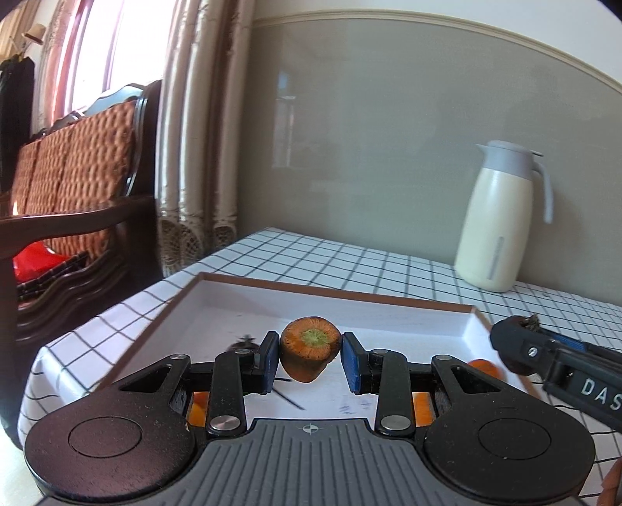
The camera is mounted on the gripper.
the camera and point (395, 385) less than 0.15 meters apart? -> Yes.
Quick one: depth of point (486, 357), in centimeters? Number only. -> 25.3
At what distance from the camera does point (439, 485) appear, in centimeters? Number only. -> 4.0
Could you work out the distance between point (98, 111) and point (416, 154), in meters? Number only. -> 0.992
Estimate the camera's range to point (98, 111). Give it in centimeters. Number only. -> 67.3
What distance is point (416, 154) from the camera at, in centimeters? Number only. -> 53.3
